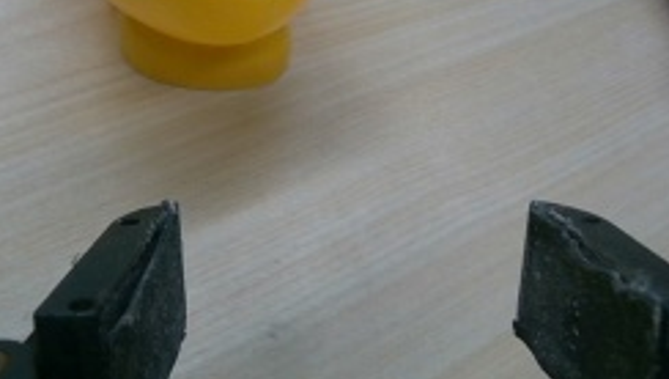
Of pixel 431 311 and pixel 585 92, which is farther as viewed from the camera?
pixel 585 92

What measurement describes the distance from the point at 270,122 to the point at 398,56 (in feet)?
0.180

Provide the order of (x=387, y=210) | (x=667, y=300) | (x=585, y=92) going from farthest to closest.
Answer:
(x=585, y=92) → (x=387, y=210) → (x=667, y=300)

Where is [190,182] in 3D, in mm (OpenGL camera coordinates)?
(-38, 2, -156)

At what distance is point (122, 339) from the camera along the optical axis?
6.8cm

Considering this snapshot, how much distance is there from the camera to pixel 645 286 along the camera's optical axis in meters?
0.072

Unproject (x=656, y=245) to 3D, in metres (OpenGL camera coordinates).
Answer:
(0.096, -0.017, -0.182)

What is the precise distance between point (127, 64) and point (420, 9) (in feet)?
0.347

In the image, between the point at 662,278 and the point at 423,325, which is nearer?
the point at 662,278

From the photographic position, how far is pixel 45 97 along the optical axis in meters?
0.160

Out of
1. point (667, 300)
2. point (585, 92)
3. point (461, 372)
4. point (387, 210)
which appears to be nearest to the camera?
point (667, 300)

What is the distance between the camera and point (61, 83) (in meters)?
0.164

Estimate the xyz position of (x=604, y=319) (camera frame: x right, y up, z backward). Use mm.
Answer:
(34, -17, -77)

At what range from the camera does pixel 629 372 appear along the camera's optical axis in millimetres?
73

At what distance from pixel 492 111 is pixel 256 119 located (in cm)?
7.8

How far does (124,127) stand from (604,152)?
151 millimetres

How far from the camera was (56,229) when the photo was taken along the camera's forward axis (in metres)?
0.141

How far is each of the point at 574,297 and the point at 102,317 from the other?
6.2cm

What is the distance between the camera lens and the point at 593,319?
7.9 centimetres

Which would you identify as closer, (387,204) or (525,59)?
(387,204)

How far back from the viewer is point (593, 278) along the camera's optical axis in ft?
0.260

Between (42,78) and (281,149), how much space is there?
70mm

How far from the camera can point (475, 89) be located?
0.201m
